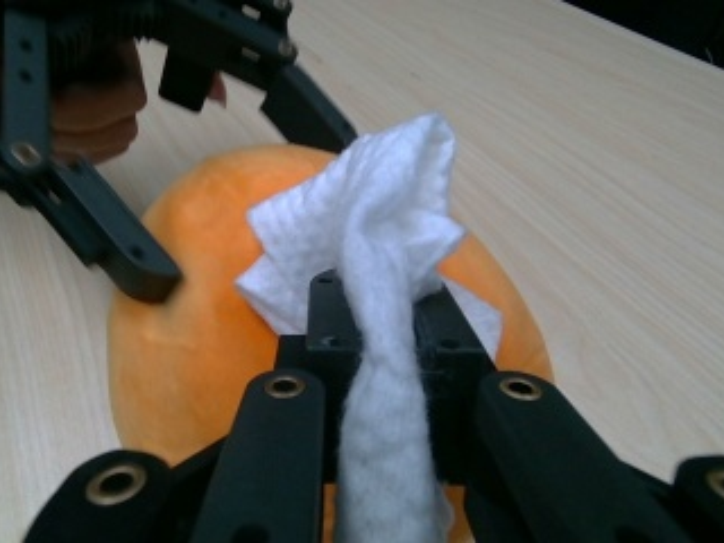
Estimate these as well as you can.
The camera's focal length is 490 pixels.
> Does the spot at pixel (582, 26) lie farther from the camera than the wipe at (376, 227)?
Yes.
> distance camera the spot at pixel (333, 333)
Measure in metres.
0.079 m.
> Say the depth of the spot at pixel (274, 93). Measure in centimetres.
17.6 cm.
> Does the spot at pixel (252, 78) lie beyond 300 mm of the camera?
No.
